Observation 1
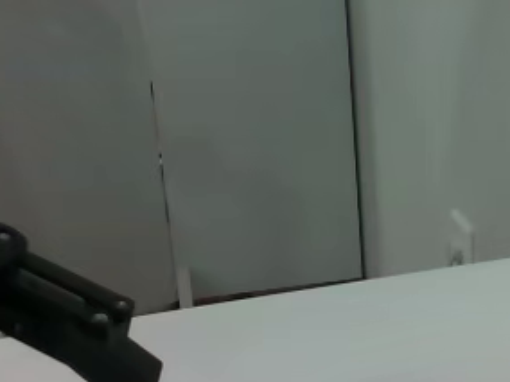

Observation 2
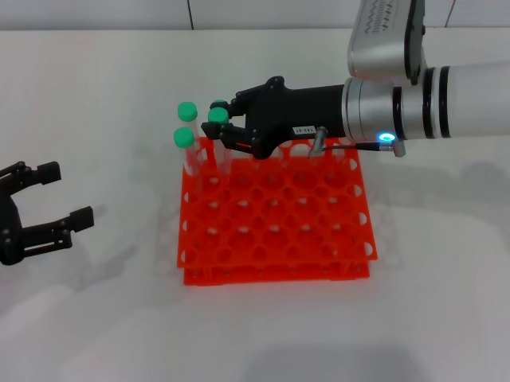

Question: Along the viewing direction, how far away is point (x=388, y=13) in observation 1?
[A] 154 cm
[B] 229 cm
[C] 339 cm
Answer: [A]

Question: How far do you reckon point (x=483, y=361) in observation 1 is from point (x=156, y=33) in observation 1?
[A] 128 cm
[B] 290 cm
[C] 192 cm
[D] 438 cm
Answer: [A]

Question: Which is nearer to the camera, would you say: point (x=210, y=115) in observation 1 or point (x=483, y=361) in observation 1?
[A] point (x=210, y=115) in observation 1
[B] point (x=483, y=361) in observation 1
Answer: [B]

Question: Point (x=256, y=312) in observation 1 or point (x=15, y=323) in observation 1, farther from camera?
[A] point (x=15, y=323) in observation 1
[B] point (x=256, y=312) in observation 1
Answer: [B]

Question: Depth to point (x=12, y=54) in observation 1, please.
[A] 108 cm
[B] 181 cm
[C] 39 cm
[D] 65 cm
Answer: [B]

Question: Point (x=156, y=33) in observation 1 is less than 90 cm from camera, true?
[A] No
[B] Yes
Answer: [A]

